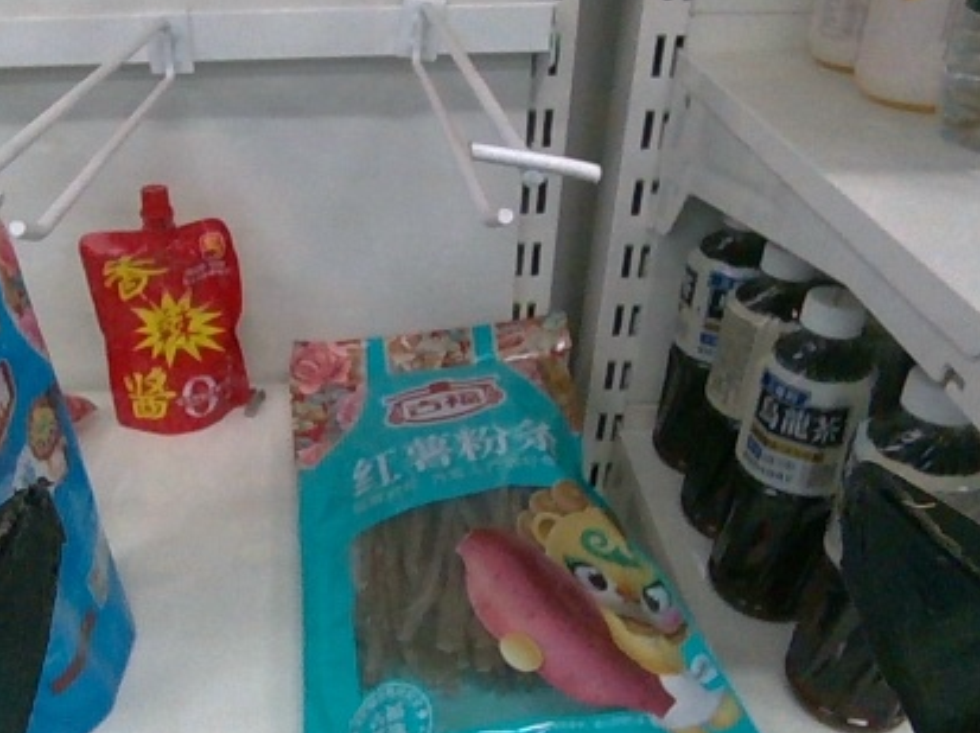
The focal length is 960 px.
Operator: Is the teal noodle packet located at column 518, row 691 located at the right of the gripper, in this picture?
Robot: yep
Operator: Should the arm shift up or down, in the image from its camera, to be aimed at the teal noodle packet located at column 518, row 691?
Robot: down
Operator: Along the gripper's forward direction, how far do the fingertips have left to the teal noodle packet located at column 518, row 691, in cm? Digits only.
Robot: 20.2
